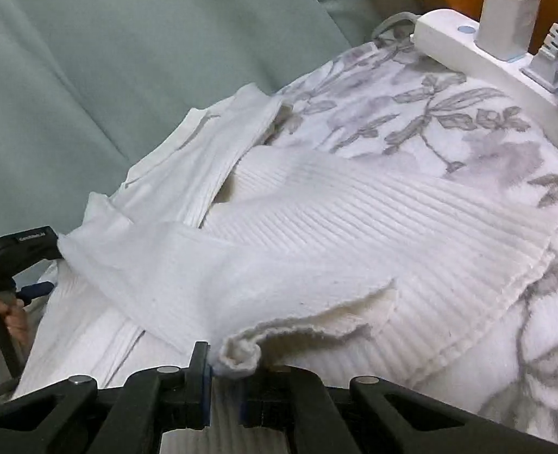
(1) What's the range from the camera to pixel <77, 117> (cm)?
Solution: ~57.4 centimeters
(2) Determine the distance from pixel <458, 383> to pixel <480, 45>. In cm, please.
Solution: ~25.2 centimeters
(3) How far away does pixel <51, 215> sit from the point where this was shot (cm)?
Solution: ~62.8 centimeters
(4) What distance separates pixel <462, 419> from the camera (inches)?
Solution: ~2.6 inches
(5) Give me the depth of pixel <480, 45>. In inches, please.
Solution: ~10.1 inches
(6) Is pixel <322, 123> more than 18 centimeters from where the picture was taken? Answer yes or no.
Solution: yes
